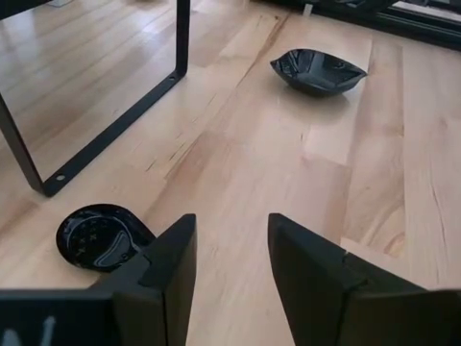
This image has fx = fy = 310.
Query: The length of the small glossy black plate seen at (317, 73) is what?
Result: 9.3 centimetres
